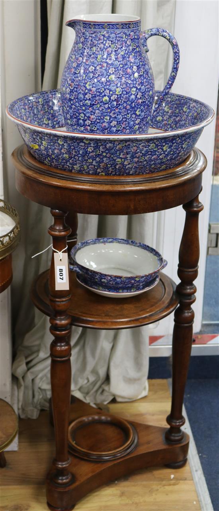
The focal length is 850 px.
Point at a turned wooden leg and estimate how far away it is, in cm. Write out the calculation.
Pixel: (184, 318)
Edge pixels: (177, 465), (196, 197)
Apparent size = √((196 - 177)² + (465 - 197)²) = 269 px
Actual size ≈ 61.3 cm
Depth = focal length × actual size / apparent size = 850 × 61.3 / 269 = 193.7 cm
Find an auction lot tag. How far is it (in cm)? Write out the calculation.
Pixel: (61, 272)
Edge pixels: (61, 254), (62, 289)
Apparent size = √((62 - 61)² + (289 - 254)²) = 35 px
Actual size ≈ 7.2 cm
Depth = focal length × actual size / apparent size = 850 × 7.2 / 35 = 174.9 cm
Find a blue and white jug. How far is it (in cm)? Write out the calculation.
Pixel: (110, 75)
Edge pixels: (101, 133), (121, 15)
Apparent size = √((121 - 101)² + (133 - 15)²) = 120 px
Actual size ≈ 22.8 cm
Depth = focal length × actual size / apparent size = 850 × 22.8 / 120 = 161.5 cm
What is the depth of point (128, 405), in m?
2.31
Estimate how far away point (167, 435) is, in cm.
206.0
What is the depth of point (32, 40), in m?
2.02
